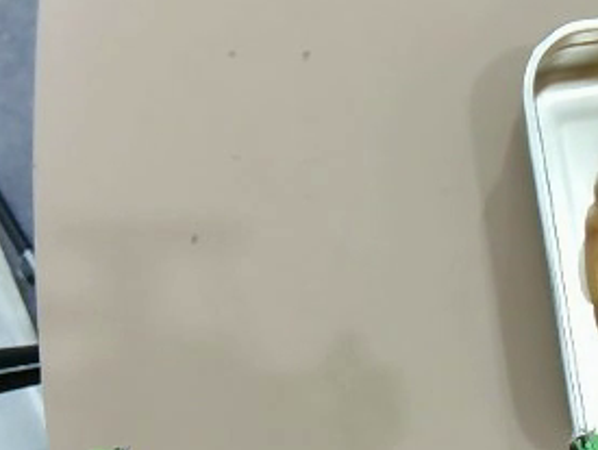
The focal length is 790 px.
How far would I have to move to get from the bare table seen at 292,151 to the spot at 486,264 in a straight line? 3.9in
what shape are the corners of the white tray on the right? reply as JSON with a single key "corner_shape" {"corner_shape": "rounded"}
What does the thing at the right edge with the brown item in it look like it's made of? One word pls Metal
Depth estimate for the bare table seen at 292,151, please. 13.7in
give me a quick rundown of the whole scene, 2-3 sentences A plain beige-tan surface with a few small dark specks and some soft shadows fills most of the view. At the right edge there's part of a white, shallow container with something brown inside, and a bit of green and black at the bottom right corner. Past the surface's left edge you can see a blue-grey area and some black and pale items.
